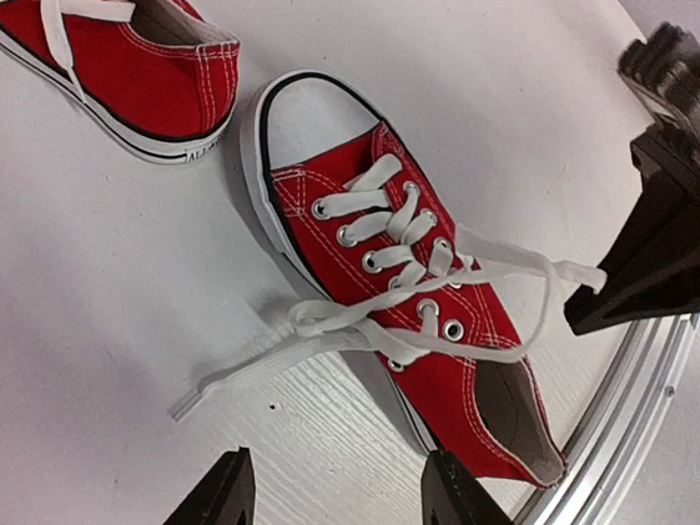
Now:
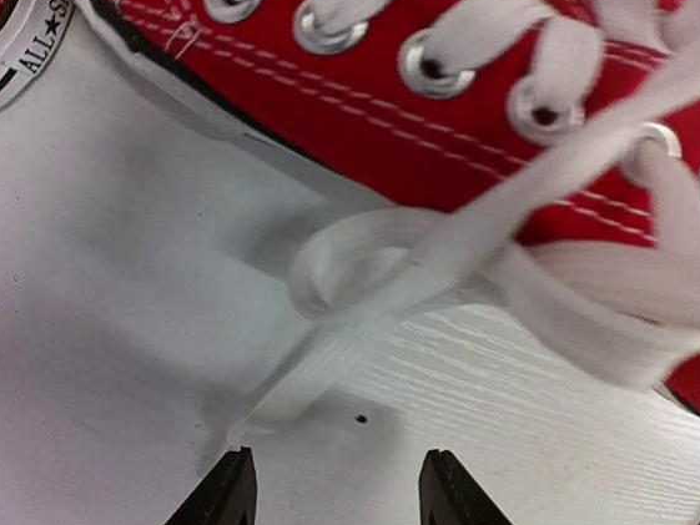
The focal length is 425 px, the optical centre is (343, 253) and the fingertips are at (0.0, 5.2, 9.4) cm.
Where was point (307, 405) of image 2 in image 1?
[249, 387]
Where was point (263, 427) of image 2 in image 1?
[225, 389]
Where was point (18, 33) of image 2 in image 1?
[202, 143]
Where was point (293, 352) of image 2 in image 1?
[257, 355]
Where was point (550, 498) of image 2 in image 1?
[357, 504]
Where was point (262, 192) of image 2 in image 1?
[271, 281]
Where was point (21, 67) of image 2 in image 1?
[189, 156]
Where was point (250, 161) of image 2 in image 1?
[273, 265]
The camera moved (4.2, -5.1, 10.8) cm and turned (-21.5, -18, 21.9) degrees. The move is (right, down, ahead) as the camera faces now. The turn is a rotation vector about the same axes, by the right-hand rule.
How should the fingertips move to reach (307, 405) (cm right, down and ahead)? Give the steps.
In image 1: (249, 387)
Lens distortion: small
Without the rotation = (249, 387) rotated by (21.5, 18, -21.9) degrees = (408, 224)
Shift in y = 224 − 405 = -181 px
Pixels from centre = 224 − 253 = -29 px
Depth = (focal length × move down − pixels from centre × move ahead) ÷ shift = (425 × (-5.1) − (-29) × 10.8) ÷ (-181) = (-2167.5 − (-313.2)) ÷ (-181) = -1854.3 ÷ (-181) = 10.2 cm
Right of the camera ≈ -0.9 cm
Down from the camera ≈ 3.9 cm
Offset = (right, down, depth) − fingertips = (-0.9, 3.9, 10.2) − (0.0, 5.2, 9.4) = (-0.9, -1.3, 0.8) cm
Between the fingers? maybe
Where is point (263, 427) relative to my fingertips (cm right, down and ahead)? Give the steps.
In image 1: (225, 389)
Lens distortion: noticeable, but triangulation still works here
Without the rotation = (225, 389) rotated by (21.5, 18, -21.9) degrees = (388, 233)
Shift in y = 233 − 427 = -194 px
Pixels from centre = 233 − 253 = -20 px
Depth = (focal length × move down − pixels from centre × move ahead) ÷ shift = (425 × (-5.1) − (-20) × 10.8) ÷ (-194) = (-2167.5 − (-216)) ÷ (-194) = -1951.5 ÷ (-194) = 10.1 cm
Right of the camera ≈ -2.0 cm
Down from the camera ≈ 4.4 cm
Offset = (right, down, depth) − fingertips = (-2.0, 4.4, 10.1) − (0.0, 5.2, 9.4) = (-2.0, -0.8, 0.7) cm
Between the fingers? maybe
